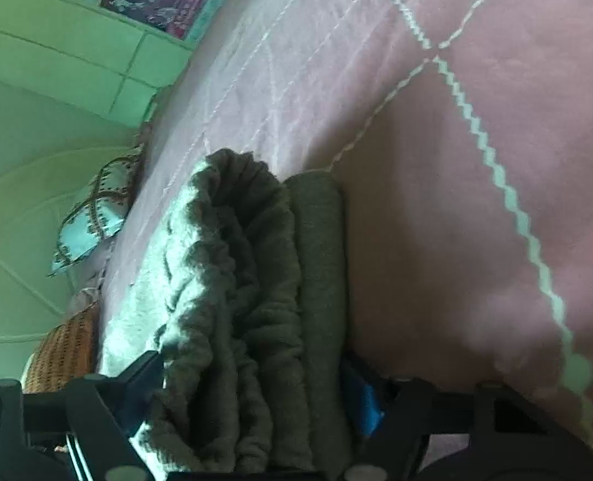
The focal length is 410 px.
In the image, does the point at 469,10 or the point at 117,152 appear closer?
the point at 469,10

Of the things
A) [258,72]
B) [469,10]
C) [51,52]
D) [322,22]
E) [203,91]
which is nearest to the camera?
[469,10]

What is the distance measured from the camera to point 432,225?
133 millimetres

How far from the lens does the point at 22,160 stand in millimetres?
1486

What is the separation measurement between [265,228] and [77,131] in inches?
79.52

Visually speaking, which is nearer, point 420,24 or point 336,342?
point 336,342

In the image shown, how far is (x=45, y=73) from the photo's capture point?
169.5 cm

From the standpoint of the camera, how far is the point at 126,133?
1.98 meters

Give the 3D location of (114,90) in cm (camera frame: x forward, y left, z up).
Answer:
(185.3, 91.5, 79.2)

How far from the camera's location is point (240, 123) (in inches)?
15.53

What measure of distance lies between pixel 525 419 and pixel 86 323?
37.45 inches

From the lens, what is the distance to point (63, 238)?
3.617 feet

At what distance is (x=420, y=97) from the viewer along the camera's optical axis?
160 mm

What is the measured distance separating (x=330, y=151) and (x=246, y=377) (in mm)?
135

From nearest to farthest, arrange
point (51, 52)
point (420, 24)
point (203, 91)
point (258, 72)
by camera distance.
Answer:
point (420, 24) → point (258, 72) → point (203, 91) → point (51, 52)

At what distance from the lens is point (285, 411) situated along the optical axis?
11.4cm

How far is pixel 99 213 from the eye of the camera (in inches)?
41.48

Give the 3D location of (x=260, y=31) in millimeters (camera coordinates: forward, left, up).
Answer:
(468, 39, 266)

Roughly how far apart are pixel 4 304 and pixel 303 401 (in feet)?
4.70

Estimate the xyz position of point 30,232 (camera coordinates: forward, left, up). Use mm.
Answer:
(1326, 1012, 45)

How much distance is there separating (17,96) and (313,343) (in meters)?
2.25

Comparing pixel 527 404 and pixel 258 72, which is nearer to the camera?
pixel 527 404

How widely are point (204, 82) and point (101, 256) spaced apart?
632 mm
